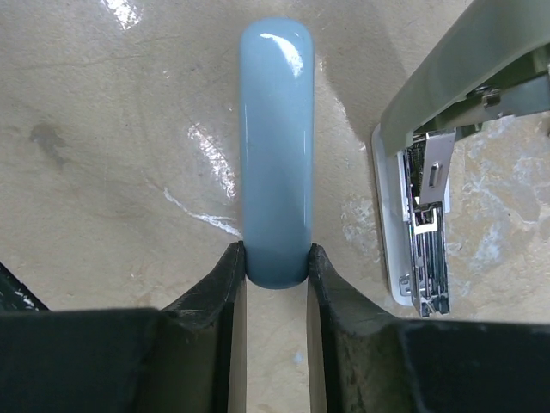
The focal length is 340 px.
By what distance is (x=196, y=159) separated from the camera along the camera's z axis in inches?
6.60

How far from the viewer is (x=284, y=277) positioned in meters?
0.131

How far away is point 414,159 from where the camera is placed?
0.443 feet

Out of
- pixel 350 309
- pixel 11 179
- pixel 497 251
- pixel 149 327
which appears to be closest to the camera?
pixel 149 327

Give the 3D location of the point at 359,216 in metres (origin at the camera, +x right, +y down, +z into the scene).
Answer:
(0.041, 0.002, 0.180)

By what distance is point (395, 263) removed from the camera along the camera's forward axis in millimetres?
182

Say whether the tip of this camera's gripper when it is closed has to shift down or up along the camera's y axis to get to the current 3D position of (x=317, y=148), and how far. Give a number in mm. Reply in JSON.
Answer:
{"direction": "up", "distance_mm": 49}

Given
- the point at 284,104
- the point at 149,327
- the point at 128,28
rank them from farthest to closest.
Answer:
1. the point at 128,28
2. the point at 284,104
3. the point at 149,327

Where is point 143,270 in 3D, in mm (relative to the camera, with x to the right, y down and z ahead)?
(-77, 33, 189)

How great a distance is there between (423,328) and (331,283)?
0.064 m

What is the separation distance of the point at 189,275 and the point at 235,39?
12.4cm

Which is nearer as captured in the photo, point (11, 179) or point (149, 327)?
point (149, 327)

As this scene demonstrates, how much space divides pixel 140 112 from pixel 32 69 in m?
0.050

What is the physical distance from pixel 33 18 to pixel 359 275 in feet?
0.654

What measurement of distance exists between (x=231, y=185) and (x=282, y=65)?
7.6 cm

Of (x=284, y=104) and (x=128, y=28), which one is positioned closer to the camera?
(x=284, y=104)

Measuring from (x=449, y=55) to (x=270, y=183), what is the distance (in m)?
0.066

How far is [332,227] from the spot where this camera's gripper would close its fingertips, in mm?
45

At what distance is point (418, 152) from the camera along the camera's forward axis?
13.0 centimetres

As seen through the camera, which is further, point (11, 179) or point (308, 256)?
point (11, 179)

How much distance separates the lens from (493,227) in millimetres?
184

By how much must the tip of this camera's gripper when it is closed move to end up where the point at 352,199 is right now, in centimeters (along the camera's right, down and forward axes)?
(3.8, -2.4, 2.7)

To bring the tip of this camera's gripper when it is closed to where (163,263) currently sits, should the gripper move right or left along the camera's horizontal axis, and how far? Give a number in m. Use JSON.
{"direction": "left", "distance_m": 0.064}

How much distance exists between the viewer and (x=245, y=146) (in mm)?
117

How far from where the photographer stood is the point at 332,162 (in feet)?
0.556

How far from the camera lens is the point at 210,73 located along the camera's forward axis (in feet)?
0.504

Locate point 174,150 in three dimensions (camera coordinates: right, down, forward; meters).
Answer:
(-0.053, -0.030, 0.166)
